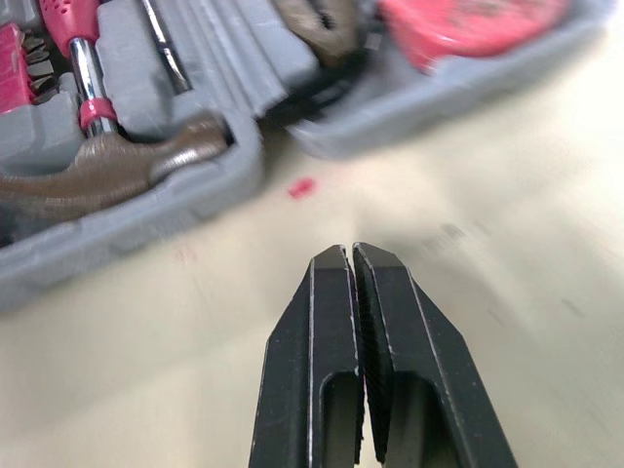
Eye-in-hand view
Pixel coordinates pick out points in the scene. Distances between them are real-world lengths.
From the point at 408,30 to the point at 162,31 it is 9.1 centimetres.
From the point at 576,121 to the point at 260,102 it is 10.3 centimetres.
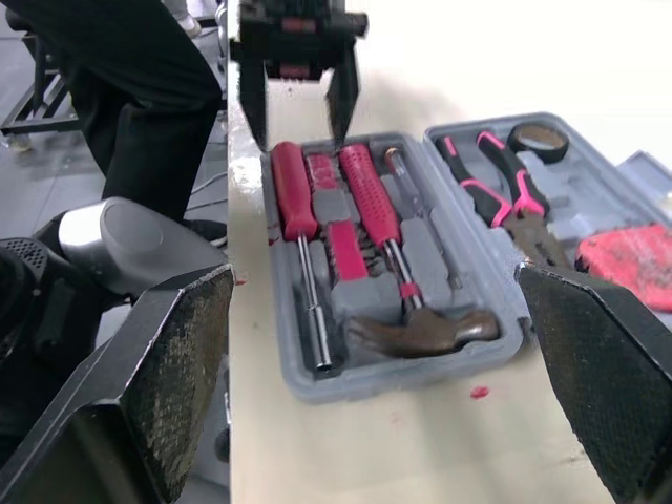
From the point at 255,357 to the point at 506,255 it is 15.4 centimetres.
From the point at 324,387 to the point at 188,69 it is 80.3 centimetres.
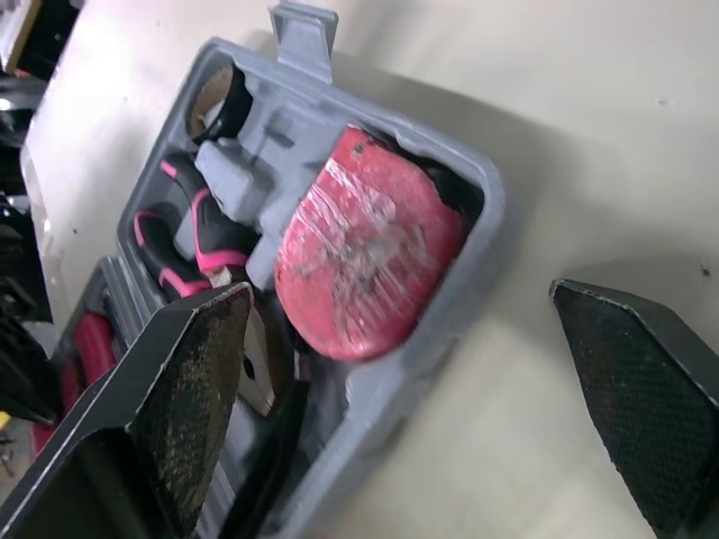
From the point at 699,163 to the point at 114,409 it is 10.4 centimetres.
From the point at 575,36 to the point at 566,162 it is 3.1 centimetres.
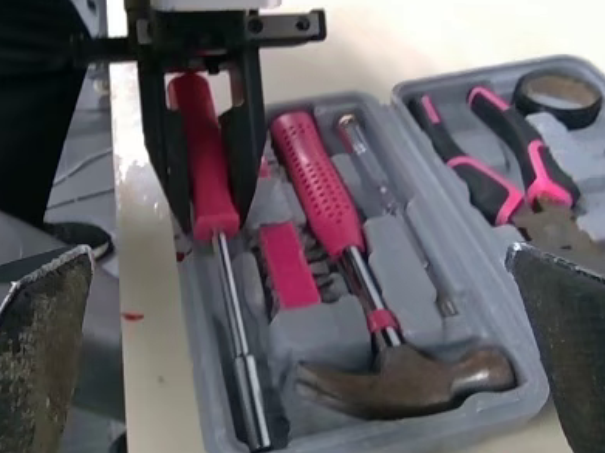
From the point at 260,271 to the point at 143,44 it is 10.4 centimetres.
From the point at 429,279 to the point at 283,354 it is 7.0 centimetres.
